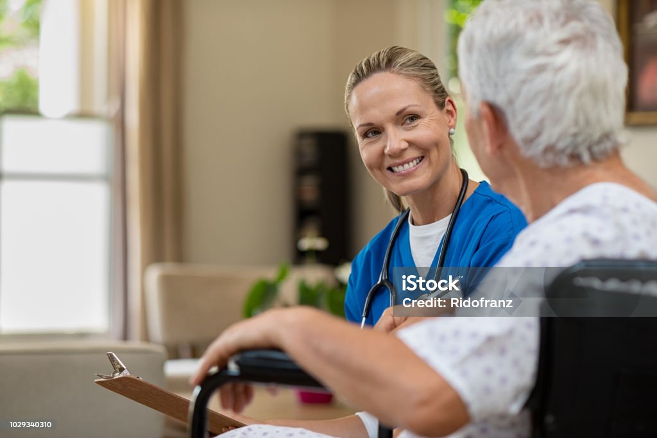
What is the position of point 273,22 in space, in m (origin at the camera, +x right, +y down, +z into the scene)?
(-0.42, -1.49, 6.18)

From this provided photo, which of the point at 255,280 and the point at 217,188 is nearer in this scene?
the point at 255,280

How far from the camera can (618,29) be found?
169 inches

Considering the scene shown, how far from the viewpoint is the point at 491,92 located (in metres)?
0.94

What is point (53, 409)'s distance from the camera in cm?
202

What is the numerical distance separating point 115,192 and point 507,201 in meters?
4.42

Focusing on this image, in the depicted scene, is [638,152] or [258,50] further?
[258,50]

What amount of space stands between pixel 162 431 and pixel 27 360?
39cm

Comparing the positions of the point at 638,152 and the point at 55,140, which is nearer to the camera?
the point at 638,152

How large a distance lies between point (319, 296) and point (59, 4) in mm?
3133

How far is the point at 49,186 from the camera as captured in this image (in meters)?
5.51

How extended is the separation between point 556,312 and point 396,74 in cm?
91

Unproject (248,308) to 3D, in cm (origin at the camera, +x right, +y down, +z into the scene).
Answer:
(-37, 41, 373)

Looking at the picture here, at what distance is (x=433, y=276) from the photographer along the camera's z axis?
1.55 meters

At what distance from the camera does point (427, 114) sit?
1.67 meters

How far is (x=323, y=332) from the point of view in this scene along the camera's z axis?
85cm

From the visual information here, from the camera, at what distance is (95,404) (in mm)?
2027

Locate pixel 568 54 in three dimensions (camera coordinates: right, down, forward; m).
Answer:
(0.26, -0.18, 0.89)

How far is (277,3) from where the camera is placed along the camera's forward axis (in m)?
6.18

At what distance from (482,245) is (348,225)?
4.61 metres

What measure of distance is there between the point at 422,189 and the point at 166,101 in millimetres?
4253
